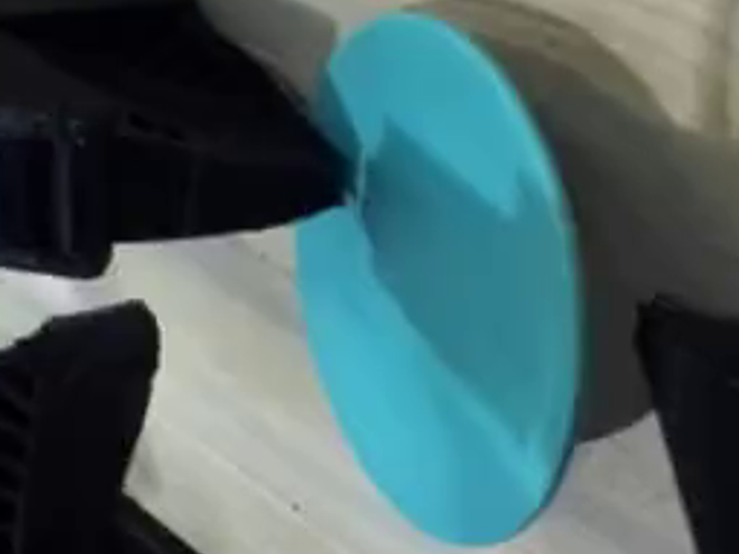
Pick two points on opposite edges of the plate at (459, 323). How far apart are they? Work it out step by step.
Physical span ≈ 11.1 cm
Opposite edges: (440, 21), (440, 538)
Apparent span = 538 - 21 = 517 px
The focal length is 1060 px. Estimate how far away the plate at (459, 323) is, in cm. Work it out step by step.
Depth = focal length × physical span / apparent span = 1060 × 11.1 / 517 = 22.8 cm
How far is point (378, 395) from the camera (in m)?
0.26
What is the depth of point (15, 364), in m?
0.17
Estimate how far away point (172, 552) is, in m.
0.40
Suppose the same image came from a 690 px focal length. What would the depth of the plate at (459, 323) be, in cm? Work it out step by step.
Depth = focal length × physical span / apparent span = 690 × 11.1 / 517 = 14.8 cm
